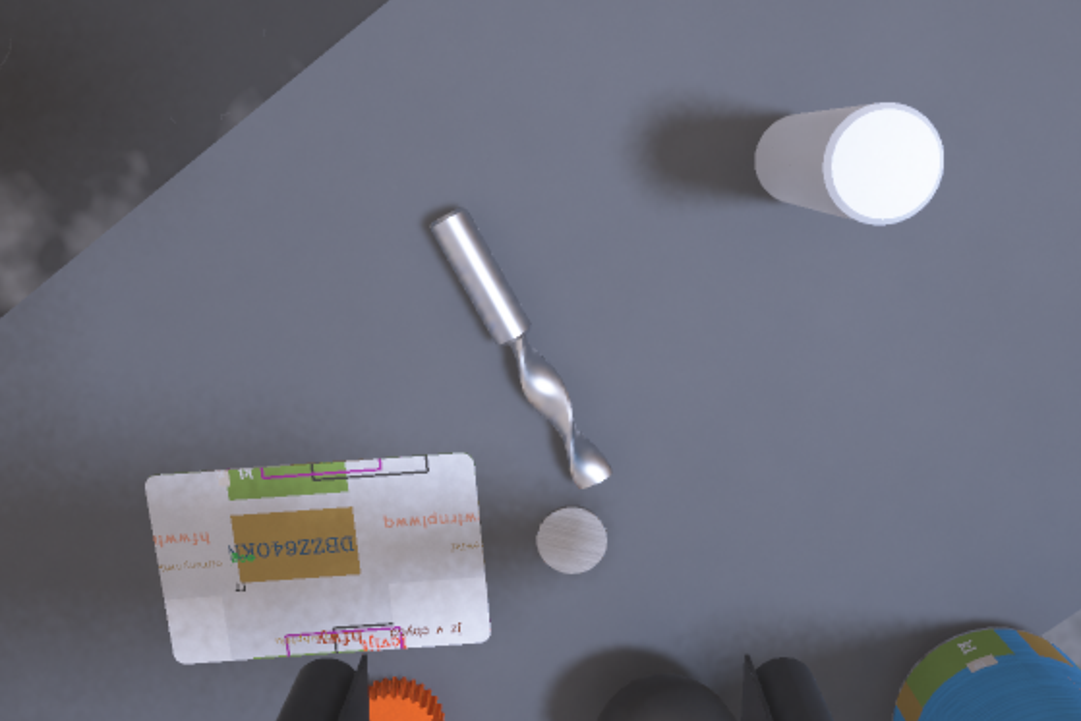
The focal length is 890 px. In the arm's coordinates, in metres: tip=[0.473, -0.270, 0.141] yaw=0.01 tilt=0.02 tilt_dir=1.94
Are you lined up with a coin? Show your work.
Coin: at (571, 540)
Going straight down, the gripper lands at: (559, 528)
Offset right in the picture ≈ 0.003 m
Offset up in the picture ≈ -0.003 m
Picture right, in the arm's axes = (cos(yaw), sin(yaw)) = (cos(0.01), sin(0.01)) = (1.000, 0.010)
Picture up, in the arm's axes = (-sin(yaw), cos(yaw)) = (-0.010, 1.000)
Move = offset right * picture right + offset up * picture up = 0.003 * (1.000, 0.010) + (-0.003) * (-0.010, 1.000) = (0.003, -0.003) m
Target = tip + move = (0.473, -0.270) + (0.003, -0.003) = (0.476, -0.273) m
Distance to move = sqrt(0.003^2 + (-0.003)^2) = 0.004 m
Lined up (within 0.02 m)? 0.004 < 0.02, so yes
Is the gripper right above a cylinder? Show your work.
Cylinder: at (853, 161)
Going straight down, the gripper lands at: (559, 528)
Offset right in the picture ≈ 0.053 m
Offset up in the picture ≈ 0.097 m
Picture right, in the arm's axes = (cos(yaw), sin(yaw)) = (cos(0.01), sin(0.01)) = (1.000, 0.010)
Picture up, in the arm's axes = (-sin(yaw), cos(yaw)) = (-0.010, 1.000)
Move = offset right * picture right + offset up * picture up = 0.053 * (1.000, 0.010) + 0.097 * (-0.010, 1.000) = (0.052, 0.098) m
Target = tip + move = (0.473, -0.270) + (0.052, 0.098) = (0.525, -0.172) m
Distance to move = sqrt(0.052^2 + 0.098^2) = 0.111 m
Lined up (within 0.02 m)? 0.111 >= 0.02, so no
